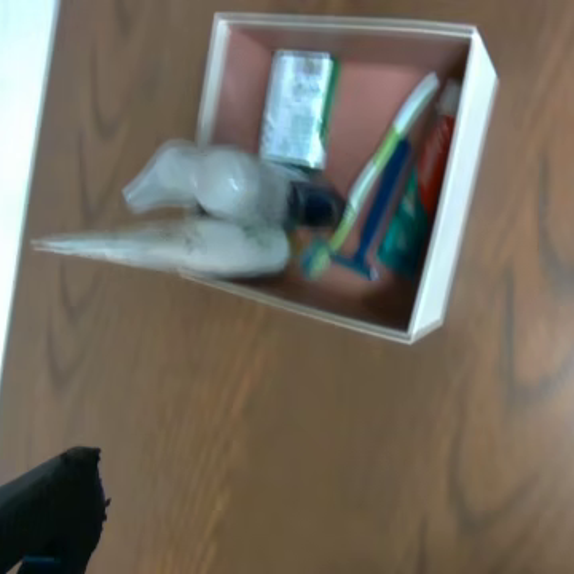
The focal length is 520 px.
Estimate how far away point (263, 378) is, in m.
0.483
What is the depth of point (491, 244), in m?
0.391
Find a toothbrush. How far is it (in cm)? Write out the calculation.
Position in the image: (319, 254)
Opposite edges: (306, 276), (437, 76)
Span in pixels = √((437 − 306)² + (276 − 76)²) = 239 px
True span ≈ 19.2 cm
Distance from the camera = focal length × true span ÷ span in pixels = 520 × 19.2 ÷ 239 = 41.8 cm
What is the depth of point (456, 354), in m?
0.408
